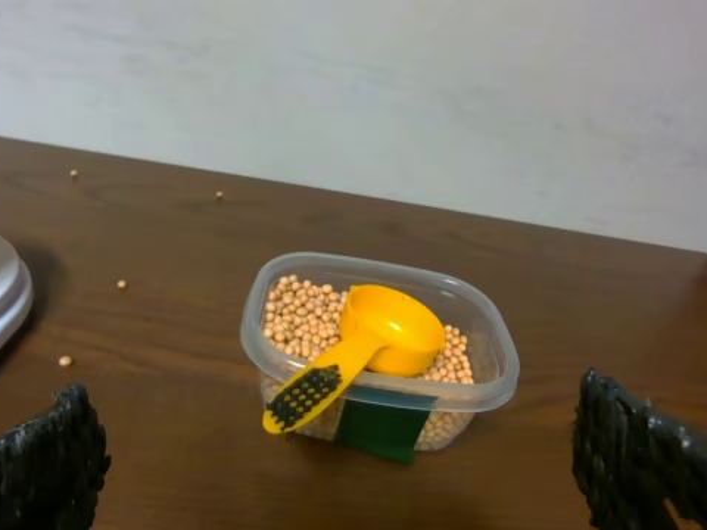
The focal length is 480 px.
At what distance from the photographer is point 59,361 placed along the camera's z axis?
11.58 inches

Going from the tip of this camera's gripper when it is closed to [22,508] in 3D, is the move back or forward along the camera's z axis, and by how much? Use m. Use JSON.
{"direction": "back", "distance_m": 0.026}

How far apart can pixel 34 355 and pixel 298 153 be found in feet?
1.243

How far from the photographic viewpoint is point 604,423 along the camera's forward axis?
0.089m

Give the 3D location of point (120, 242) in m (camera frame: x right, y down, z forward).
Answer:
(-0.211, -0.021, 0.420)

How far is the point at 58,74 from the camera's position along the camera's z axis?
525mm

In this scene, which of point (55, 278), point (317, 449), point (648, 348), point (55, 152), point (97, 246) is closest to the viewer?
point (317, 449)

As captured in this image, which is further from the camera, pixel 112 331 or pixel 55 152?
pixel 55 152

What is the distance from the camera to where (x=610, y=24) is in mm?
536

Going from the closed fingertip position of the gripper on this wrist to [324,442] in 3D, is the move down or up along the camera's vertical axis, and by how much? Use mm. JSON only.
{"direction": "down", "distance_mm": 73}

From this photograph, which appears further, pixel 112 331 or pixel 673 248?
pixel 673 248

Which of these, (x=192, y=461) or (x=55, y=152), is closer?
(x=192, y=461)

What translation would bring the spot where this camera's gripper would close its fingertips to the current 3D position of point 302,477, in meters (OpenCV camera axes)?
(-0.023, 0.084, 0.170)

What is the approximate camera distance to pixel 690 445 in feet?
0.233

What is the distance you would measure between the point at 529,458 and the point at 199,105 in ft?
1.612

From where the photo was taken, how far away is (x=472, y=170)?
611 millimetres

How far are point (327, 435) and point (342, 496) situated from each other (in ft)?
0.110

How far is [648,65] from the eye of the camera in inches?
22.04

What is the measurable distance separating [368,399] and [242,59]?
1.436 feet

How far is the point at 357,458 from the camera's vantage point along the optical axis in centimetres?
28.3

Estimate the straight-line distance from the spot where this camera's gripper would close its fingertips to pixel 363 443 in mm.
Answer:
197

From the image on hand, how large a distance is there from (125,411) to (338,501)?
134mm

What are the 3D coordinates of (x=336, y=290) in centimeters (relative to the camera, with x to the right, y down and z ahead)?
(-1.2, 1.8, 32.8)

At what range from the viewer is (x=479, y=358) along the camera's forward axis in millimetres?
311

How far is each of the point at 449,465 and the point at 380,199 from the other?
0.387 meters

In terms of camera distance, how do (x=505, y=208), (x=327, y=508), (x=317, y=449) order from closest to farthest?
(x=327, y=508)
(x=317, y=449)
(x=505, y=208)

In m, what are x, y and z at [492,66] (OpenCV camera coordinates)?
(0.158, -0.226, 0.551)
